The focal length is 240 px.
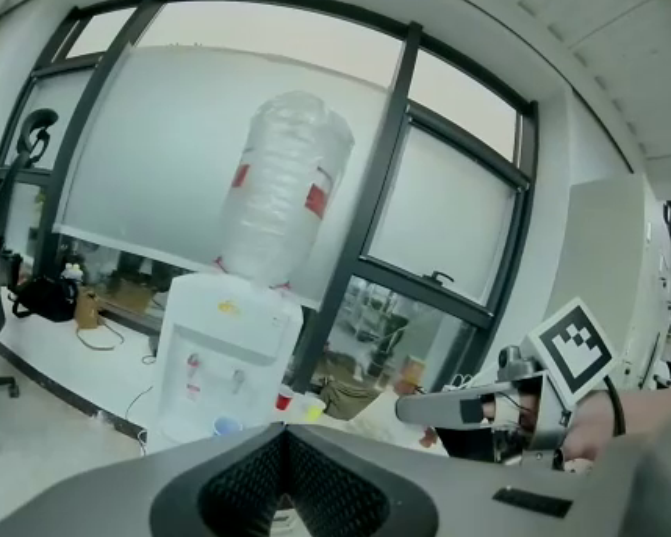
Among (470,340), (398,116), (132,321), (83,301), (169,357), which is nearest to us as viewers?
(169,357)

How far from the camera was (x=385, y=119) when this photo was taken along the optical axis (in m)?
1.125

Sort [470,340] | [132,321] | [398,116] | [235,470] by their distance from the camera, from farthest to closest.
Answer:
[470,340], [398,116], [132,321], [235,470]

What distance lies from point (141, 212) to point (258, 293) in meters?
0.987

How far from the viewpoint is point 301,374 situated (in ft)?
3.392

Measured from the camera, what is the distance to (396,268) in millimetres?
1140

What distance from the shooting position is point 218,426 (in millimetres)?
432

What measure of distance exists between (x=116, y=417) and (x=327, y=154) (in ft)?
4.149

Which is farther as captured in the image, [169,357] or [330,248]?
[330,248]

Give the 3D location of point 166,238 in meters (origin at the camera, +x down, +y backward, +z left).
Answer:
(-0.181, -0.993, 0.819)

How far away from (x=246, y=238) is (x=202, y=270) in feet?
2.273

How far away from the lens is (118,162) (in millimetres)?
932

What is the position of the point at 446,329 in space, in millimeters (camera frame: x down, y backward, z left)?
(337, -1358, -667)

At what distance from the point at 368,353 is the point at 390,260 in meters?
0.507

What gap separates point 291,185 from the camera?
51.4cm

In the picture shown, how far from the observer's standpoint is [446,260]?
1.264 metres

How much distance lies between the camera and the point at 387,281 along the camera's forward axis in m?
1.134

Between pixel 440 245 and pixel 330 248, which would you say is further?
pixel 440 245

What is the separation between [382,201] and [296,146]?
2.285ft

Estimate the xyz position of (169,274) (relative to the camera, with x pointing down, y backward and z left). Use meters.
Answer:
(0.003, -1.050, 0.859)

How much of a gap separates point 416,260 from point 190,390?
1.139 meters

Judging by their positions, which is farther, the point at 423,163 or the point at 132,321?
the point at 423,163

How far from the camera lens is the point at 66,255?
0.891 m
